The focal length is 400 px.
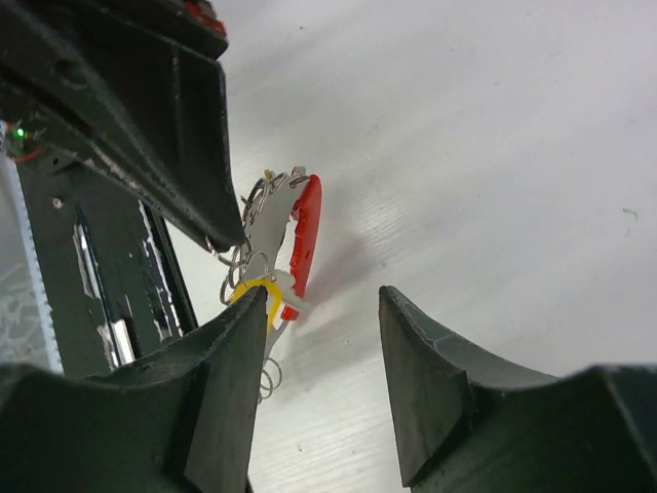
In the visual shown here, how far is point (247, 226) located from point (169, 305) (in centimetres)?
16.6

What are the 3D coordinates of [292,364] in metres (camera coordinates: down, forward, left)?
(0.084, 0.289, 0.026)

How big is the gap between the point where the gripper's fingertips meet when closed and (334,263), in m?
0.145

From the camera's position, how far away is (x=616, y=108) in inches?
10.37

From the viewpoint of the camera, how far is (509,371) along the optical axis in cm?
7.3

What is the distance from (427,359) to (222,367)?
0.140 ft

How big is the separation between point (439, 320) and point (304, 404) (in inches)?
4.36

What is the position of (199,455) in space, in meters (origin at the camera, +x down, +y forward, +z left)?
(0.037, 0.071, 0.023)

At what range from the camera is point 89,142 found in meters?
0.138

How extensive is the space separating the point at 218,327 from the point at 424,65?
10.87 inches

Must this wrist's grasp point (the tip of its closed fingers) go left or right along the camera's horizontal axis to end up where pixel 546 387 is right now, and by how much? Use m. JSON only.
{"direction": "right", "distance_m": 0.025}

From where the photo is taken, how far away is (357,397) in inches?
10.75

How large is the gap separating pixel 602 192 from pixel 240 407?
0.865ft

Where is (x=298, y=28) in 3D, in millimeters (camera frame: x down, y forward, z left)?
(-186, 338, 26)

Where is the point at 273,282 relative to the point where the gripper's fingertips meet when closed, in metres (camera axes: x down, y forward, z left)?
(0.002, 0.064, 0.027)

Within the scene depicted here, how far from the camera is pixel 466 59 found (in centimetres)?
29.6

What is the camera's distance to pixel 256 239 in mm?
200

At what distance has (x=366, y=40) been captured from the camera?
1.048ft

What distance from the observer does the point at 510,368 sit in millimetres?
76

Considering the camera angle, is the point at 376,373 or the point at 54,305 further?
the point at 54,305

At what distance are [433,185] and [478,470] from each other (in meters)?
0.244

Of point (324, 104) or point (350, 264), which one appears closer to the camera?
point (350, 264)

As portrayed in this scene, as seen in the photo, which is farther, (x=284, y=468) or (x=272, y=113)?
(x=272, y=113)

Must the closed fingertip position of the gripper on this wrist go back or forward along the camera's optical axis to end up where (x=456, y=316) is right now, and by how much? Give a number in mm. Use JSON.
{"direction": "forward", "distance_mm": 116}

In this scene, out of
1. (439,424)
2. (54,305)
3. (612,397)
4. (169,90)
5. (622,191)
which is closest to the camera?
(612,397)

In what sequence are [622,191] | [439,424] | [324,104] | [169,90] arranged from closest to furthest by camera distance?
[439,424], [169,90], [622,191], [324,104]

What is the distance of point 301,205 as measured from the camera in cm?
22.8
